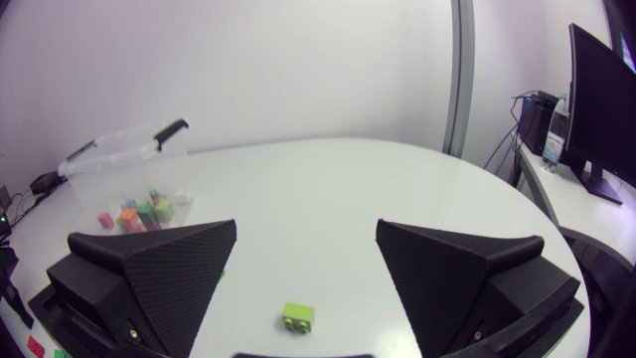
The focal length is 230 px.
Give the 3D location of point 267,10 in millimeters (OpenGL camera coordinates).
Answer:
(-124, 473, -554)

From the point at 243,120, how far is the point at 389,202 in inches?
20.29

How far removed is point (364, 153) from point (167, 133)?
19.63 inches

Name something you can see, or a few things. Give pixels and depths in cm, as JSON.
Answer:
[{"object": "lime brick", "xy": [296, 317], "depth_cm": 19.8}]

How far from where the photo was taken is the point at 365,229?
1.180 ft

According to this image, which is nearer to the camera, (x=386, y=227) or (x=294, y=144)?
(x=386, y=227)

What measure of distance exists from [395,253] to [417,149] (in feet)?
2.102

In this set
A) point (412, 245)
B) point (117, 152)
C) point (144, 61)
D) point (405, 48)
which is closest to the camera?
point (412, 245)

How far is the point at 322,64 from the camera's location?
664 mm

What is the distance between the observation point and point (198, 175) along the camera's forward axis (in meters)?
0.556

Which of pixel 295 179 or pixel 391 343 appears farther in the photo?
pixel 295 179

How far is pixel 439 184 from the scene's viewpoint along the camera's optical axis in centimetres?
46.3

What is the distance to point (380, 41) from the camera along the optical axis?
2.135ft

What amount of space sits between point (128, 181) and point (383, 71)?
775 millimetres

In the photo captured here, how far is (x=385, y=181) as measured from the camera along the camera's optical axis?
48.9 cm

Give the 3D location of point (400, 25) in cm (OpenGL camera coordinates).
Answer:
(32.1, 49.7, -62.9)

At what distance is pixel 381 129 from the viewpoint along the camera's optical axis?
80.1 centimetres

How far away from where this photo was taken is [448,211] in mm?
376
